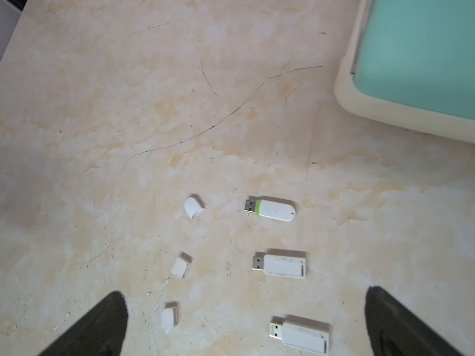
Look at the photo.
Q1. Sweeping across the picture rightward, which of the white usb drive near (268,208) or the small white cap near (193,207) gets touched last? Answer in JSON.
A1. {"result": "the white usb drive"}

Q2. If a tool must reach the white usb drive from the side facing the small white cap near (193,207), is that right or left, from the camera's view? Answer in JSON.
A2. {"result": "left"}

